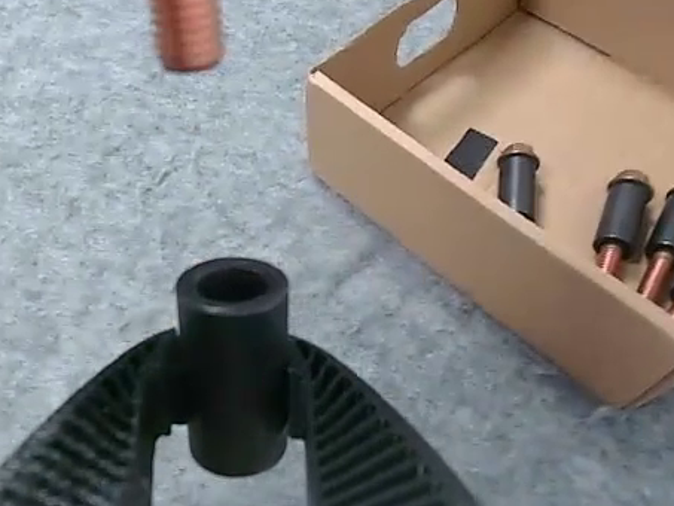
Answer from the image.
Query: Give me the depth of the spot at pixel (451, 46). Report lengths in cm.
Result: 37.7 cm
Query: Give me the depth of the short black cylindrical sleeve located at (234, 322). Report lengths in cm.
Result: 11.6 cm
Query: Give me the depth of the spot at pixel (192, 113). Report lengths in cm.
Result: 37.8 cm
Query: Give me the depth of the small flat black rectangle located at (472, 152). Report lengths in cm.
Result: 34.7 cm
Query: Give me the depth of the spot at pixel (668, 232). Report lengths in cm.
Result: 30.5 cm
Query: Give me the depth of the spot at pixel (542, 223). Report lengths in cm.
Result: 32.4 cm
